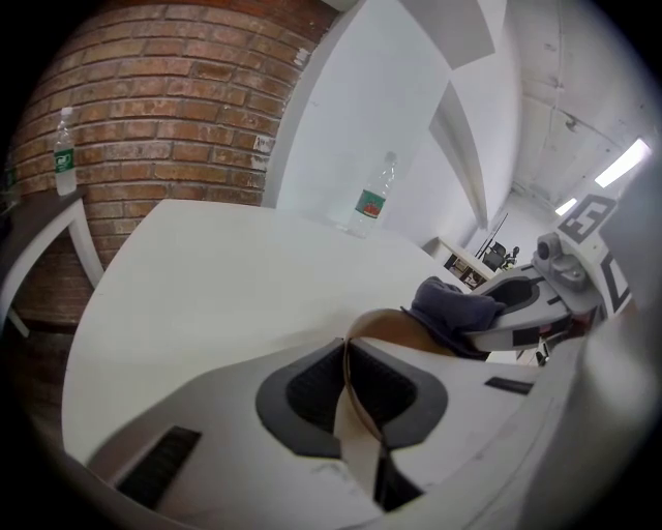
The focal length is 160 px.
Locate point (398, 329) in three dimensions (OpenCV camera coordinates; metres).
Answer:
(0.059, 0.067, 0.138)

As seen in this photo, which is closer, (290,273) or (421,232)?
(290,273)

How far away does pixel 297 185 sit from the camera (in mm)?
349

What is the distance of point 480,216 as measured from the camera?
2077mm

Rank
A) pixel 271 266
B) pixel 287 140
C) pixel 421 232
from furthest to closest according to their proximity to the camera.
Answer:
1. pixel 421 232
2. pixel 287 140
3. pixel 271 266

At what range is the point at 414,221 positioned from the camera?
1.097m

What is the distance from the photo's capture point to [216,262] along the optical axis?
161mm

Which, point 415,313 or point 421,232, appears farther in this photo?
point 421,232

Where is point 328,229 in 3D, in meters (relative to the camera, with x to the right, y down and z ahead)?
(-0.023, -0.077, 0.376)

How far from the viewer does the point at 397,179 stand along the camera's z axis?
48.5 cm

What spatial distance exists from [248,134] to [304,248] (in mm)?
406

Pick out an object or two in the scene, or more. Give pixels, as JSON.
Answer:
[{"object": "brick wall", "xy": [156, 115]}]

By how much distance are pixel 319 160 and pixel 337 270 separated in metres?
0.273

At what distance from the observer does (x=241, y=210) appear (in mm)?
286

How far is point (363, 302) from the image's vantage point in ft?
0.688

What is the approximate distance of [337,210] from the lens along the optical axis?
445mm

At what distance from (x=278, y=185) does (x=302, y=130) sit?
0.451 feet

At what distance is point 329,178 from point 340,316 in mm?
342
